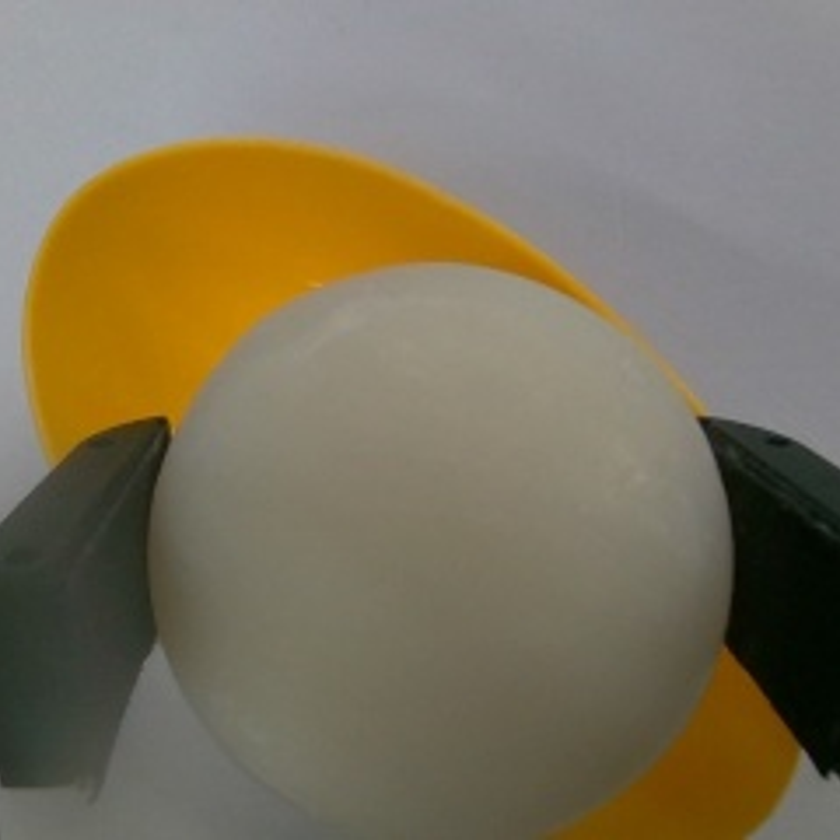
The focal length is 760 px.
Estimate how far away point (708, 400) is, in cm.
15.4
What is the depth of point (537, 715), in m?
0.078
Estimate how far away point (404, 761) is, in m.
0.079
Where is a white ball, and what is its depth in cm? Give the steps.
Pixel: (442, 516)
Edges: (152, 553), (729, 553)
Span in pixels = 729 - 152 = 577 px
Physical span ≈ 6.3 cm
Distance = focal length × physical span / span in pixels = 760 × 6.3 / 577 = 8.3 cm
